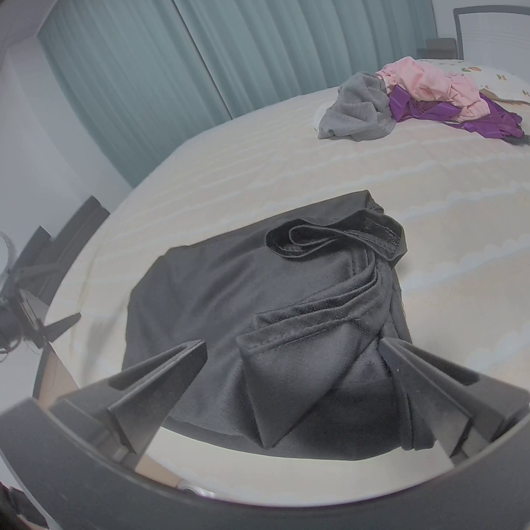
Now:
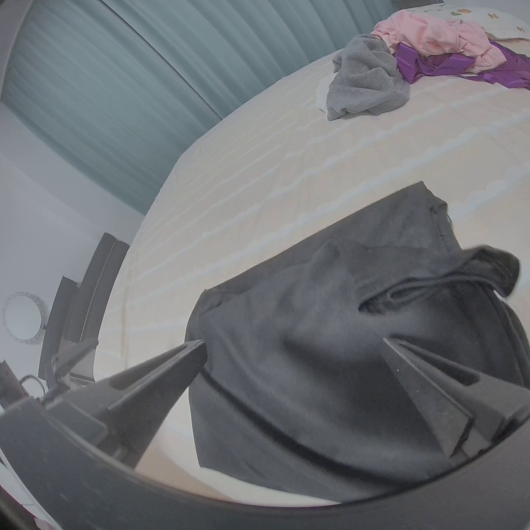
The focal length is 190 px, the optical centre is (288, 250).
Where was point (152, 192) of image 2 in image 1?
[147, 169]
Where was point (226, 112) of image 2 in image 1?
[238, 113]
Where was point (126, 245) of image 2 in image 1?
[107, 212]
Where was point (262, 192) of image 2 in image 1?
[244, 182]
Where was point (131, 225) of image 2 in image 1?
[118, 193]
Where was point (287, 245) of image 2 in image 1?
[250, 223]
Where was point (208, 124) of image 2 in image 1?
[218, 120]
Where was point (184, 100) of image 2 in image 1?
[204, 90]
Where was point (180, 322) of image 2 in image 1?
[139, 275]
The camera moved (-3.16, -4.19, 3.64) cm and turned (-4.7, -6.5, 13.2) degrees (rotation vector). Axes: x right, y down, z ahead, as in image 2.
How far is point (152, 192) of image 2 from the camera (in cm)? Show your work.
Same point in image 1: (147, 169)
Lens distortion: too large to triangulate
Estimated depth ≈ 177.6 cm
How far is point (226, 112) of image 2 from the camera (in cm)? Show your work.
Same point in image 1: (238, 113)
Lens distortion: too large to triangulate
Estimated depth ≈ 121.6 cm
